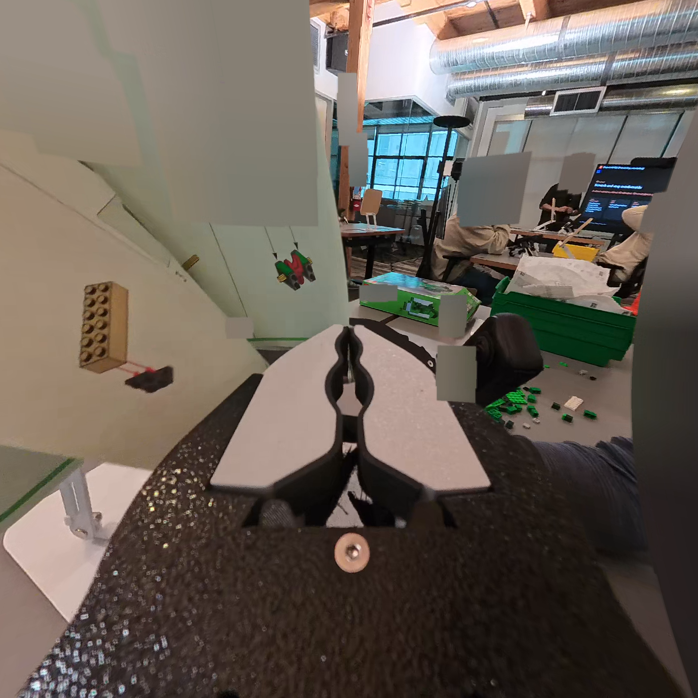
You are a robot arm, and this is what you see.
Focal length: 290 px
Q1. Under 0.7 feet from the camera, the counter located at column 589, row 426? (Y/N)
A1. N

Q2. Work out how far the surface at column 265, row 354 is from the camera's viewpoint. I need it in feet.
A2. roughly 0.5 feet

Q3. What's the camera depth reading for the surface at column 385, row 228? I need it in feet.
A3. roughly 10.8 feet

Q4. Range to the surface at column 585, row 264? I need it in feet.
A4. roughly 2.5 feet

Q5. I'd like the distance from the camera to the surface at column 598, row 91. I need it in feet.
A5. roughly 15.4 feet

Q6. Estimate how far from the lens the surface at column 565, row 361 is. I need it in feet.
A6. roughly 2.3 feet

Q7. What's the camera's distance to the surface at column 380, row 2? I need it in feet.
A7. roughly 11.9 feet

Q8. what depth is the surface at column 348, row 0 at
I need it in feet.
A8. roughly 10.2 feet

